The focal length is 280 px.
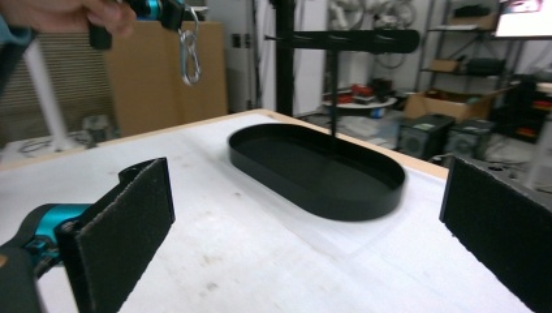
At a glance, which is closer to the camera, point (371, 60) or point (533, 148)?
point (533, 148)

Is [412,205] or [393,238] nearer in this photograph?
[393,238]

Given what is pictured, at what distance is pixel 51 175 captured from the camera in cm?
43.2

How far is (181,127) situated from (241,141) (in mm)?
249

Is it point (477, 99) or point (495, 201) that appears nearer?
point (495, 201)

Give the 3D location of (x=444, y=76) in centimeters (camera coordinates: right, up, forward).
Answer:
(175.6, 82.8, 292.3)

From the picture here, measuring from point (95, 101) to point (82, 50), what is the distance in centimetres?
43.8

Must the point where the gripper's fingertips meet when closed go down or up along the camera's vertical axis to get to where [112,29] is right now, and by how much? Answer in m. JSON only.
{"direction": "up", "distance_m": 0.132}

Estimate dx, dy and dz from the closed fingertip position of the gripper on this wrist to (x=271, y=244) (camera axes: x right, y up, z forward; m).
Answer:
(-0.013, -0.081, 0.170)

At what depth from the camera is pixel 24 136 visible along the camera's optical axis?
7.594ft

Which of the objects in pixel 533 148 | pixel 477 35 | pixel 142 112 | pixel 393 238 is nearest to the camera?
pixel 393 238

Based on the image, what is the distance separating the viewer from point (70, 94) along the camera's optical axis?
2.444 metres

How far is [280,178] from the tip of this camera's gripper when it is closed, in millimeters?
242

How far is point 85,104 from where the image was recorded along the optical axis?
2.534 m

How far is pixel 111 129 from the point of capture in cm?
251.7

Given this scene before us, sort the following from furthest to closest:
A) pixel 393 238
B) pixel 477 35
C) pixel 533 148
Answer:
pixel 477 35
pixel 533 148
pixel 393 238

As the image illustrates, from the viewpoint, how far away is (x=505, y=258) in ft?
0.217

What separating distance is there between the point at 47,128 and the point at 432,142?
9.609ft

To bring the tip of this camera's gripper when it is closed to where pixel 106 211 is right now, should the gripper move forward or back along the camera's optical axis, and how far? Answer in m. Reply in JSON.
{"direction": "back", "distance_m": 0.056}

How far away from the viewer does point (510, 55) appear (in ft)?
8.073

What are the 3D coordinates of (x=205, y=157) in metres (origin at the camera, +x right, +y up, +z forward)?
(-0.120, -0.002, 0.482)

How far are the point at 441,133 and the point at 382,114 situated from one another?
4.943ft

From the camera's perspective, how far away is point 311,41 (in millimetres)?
405

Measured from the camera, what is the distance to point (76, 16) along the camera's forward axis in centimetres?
27.6

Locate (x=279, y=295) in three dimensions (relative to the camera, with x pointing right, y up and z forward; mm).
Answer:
(3, -112, 227)

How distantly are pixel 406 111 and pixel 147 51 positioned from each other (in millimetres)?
2212

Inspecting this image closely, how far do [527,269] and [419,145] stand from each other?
64.95 inches
